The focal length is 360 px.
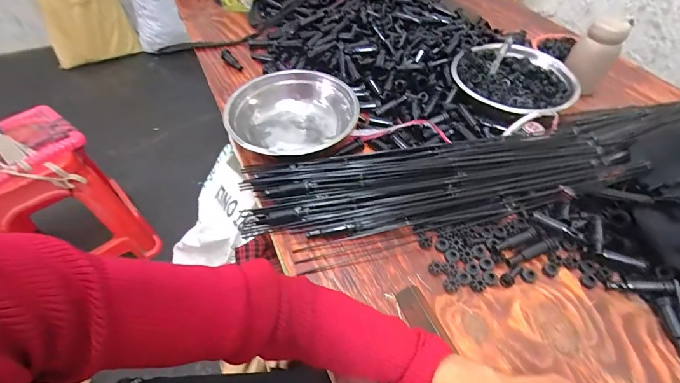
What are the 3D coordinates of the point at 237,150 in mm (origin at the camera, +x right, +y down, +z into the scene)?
(-180, -72, 623)

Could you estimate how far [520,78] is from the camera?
74.0cm

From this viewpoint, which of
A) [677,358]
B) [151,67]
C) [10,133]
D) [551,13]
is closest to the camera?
[677,358]

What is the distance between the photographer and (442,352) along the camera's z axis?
1.078 feet

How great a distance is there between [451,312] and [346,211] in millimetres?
191

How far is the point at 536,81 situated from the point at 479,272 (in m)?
0.477

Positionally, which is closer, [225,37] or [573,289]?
[573,289]

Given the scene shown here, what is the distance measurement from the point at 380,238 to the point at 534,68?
542mm

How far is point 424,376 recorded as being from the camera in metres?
0.307

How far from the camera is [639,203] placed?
1.587 feet

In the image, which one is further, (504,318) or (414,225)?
(414,225)

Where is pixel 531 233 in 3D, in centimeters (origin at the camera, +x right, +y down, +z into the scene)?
(27.0, 5.9, 50.0)

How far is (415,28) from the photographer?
833 millimetres

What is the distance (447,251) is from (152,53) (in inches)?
101.26

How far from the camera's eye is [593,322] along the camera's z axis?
44.0 centimetres

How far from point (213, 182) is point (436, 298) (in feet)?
2.574

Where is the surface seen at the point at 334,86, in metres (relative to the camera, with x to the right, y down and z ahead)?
(-0.010, -0.187, 0.637)

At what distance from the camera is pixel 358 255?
1.617 feet

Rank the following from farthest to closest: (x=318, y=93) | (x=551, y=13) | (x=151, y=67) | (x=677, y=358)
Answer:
(x=151, y=67), (x=551, y=13), (x=318, y=93), (x=677, y=358)

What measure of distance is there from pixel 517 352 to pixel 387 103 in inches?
18.18

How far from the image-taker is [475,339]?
1.382 ft

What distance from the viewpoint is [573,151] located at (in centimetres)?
55.1
